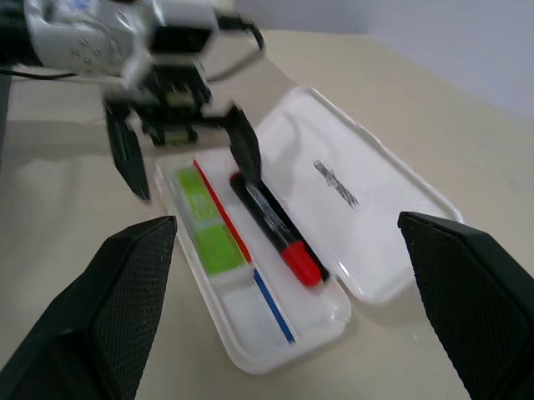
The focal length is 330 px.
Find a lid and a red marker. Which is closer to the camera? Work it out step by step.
Lid: at (342, 187), depth ≈ 27.1 cm
Red marker: at (292, 249), depth ≈ 24.5 cm
Compare the depths: 24.5 < 27.1
Closer to the camera: red marker
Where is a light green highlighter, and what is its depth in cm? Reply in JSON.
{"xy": [219, 253], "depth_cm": 23.8}
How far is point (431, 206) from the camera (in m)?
0.23
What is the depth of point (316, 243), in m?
0.25
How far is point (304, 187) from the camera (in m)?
0.29
